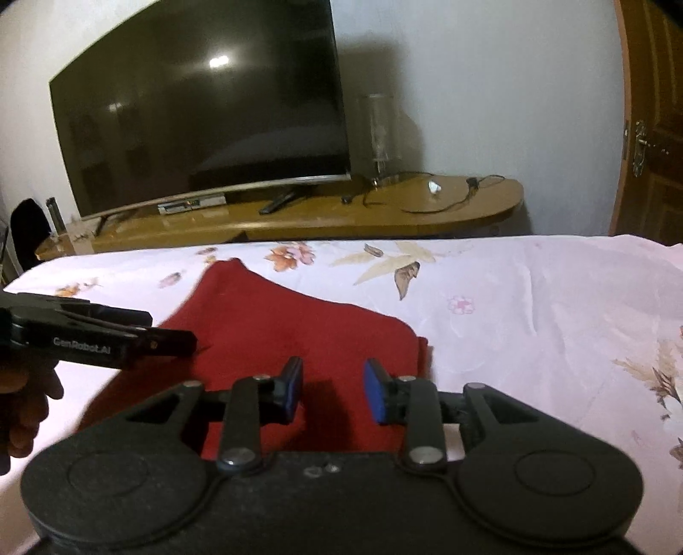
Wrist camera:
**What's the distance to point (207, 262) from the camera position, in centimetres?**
42 cm

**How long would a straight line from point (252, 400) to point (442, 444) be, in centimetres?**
5 cm

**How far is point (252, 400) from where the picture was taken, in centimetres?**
9 cm

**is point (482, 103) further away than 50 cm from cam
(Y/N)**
Y

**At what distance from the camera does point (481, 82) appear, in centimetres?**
76 cm

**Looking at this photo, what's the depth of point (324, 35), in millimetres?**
577 mm

